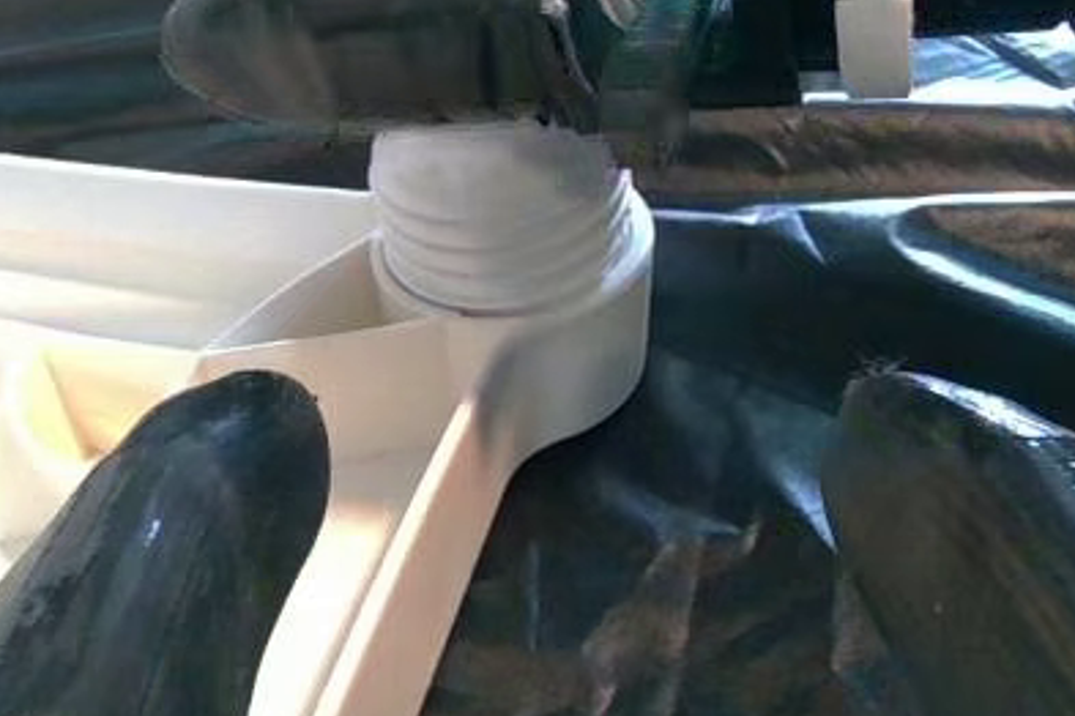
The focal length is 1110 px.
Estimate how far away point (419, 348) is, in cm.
18.5
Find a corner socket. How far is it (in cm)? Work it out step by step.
Position in the image: (512, 304)
Endpoints: (379, 227), (635, 211)
Apparent span = √((635 - 379)² + (227 - 211)²) = 256 px
True span ≈ 4.4 cm
Distance = focal length · true span / apparent span = 1110 · 4.4 / 256 = 19.1 cm
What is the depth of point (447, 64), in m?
0.135
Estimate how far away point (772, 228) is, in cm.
23.6
